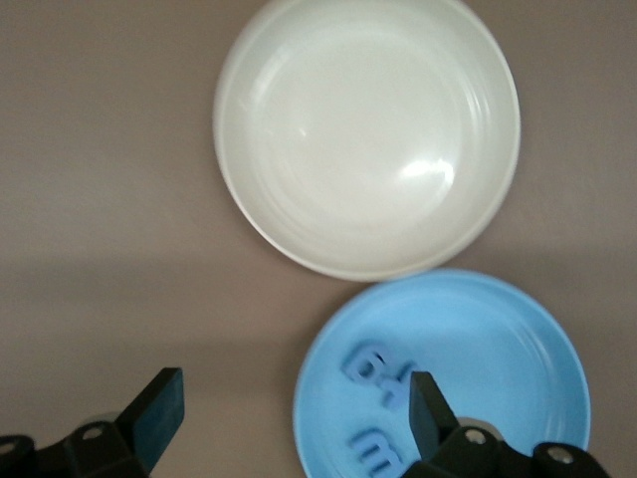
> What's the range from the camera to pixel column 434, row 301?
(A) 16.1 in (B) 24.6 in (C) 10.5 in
(C) 10.5 in
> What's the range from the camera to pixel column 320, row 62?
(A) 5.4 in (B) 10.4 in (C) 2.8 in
(B) 10.4 in
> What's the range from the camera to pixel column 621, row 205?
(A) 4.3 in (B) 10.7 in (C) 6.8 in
(B) 10.7 in
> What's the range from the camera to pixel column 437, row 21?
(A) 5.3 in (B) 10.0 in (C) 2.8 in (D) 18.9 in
(B) 10.0 in
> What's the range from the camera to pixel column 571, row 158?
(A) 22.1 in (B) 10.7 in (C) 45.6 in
(B) 10.7 in
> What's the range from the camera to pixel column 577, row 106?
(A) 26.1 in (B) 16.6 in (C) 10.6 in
(C) 10.6 in
